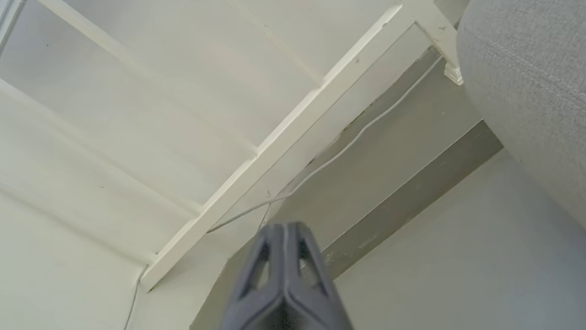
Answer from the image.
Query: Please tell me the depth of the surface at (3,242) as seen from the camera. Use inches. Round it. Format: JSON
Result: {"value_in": 31}
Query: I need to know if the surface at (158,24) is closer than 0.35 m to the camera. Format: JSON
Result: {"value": false}
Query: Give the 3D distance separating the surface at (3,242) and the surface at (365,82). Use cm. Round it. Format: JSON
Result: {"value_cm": 83}
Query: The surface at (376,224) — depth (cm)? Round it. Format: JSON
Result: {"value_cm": 73}
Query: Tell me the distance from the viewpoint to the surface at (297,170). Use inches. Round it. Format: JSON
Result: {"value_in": 40}
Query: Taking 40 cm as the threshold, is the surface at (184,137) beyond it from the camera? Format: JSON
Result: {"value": true}
